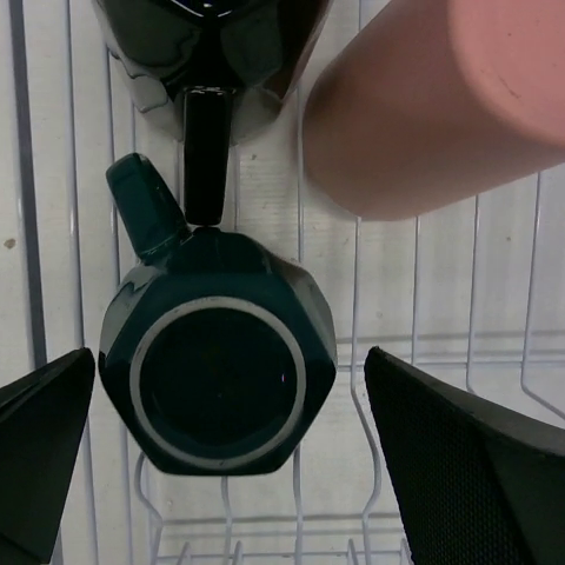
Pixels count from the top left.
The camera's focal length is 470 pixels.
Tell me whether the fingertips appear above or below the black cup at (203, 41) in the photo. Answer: Below
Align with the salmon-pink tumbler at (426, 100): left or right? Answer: Right
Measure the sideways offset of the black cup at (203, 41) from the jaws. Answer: Left: 0.6 centimeters
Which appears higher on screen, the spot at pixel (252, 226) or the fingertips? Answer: The spot at pixel (252, 226)
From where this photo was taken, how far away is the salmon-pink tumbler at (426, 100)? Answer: 11.7 centimeters
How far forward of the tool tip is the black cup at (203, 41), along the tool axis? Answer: 4.9 centimeters
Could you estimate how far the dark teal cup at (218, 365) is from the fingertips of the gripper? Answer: 2.9 centimeters
